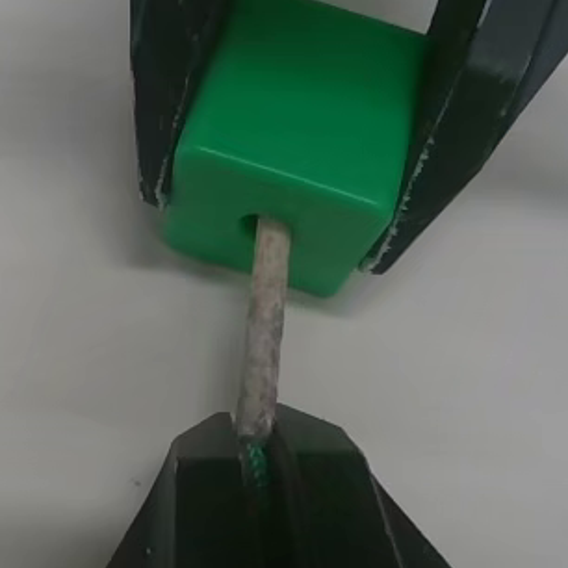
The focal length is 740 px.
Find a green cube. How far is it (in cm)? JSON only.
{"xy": [299, 127], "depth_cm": 9.0}
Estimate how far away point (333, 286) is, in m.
0.106
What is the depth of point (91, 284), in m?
0.112
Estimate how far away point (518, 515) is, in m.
0.101
